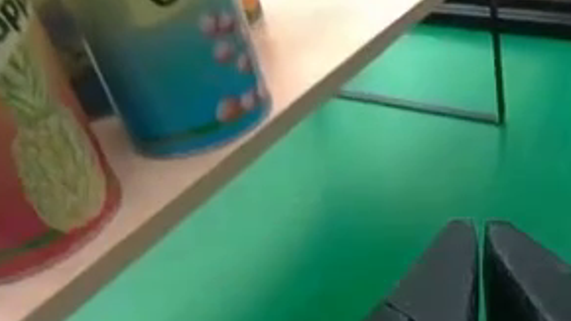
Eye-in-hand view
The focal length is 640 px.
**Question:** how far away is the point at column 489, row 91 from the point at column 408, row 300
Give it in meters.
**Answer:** 0.508

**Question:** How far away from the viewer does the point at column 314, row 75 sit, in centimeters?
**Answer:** 31.8

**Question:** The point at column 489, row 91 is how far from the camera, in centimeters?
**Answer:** 54.7

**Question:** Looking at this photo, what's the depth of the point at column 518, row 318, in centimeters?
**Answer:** 7.5

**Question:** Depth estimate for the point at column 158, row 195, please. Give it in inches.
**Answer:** 10.4

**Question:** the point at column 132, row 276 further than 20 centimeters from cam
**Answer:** Yes.

